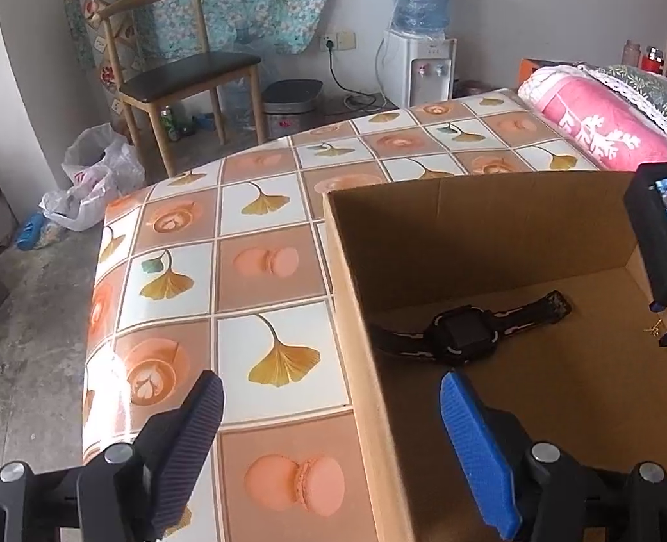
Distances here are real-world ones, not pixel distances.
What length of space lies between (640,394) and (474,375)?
0.146m

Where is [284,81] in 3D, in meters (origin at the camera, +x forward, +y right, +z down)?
(1.535, -0.207, -0.808)

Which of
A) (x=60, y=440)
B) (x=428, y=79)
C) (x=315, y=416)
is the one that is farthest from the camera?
(x=428, y=79)

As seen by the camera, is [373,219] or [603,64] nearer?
[373,219]

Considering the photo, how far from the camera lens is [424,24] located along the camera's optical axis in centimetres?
143.4

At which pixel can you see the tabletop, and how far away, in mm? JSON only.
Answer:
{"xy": [267, 268], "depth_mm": 347}

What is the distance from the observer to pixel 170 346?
287 millimetres

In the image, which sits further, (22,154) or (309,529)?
(22,154)

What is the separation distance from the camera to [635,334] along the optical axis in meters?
0.266

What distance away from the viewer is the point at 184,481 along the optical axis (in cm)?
7.7

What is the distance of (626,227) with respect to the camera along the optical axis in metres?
0.284

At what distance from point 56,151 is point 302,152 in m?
1.258

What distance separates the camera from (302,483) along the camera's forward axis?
0.214 m

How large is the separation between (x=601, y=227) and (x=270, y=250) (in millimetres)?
300

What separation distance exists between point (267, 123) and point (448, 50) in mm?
876

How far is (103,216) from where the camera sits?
1183 millimetres

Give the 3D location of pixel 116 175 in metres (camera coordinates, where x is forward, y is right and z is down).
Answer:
(1.213, -0.764, -0.342)

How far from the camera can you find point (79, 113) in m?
1.352
